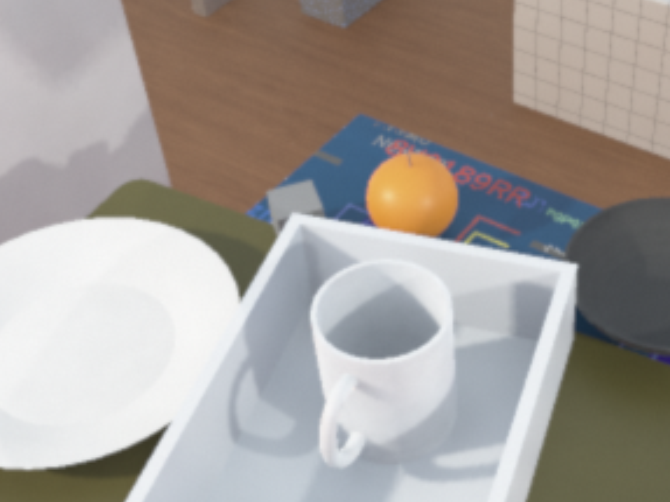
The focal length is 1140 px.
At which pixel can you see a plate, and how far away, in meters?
(66,342), 0.829 meters

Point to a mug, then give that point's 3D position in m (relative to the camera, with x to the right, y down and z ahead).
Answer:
(395, 391), at (0.037, 0.083, 0.672)

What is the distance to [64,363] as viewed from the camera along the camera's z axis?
0.815 metres

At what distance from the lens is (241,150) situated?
7.934ft

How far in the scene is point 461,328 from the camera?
799 millimetres

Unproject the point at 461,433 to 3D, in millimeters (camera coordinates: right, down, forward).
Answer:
(82, 118, 734)

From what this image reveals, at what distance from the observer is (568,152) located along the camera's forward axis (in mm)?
2310

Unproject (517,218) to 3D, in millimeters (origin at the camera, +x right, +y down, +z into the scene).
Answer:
(142, -25, 879)

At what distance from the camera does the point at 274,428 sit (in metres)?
0.754

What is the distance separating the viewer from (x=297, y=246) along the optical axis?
79.1cm

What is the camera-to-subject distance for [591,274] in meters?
0.809

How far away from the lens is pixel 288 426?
754 millimetres
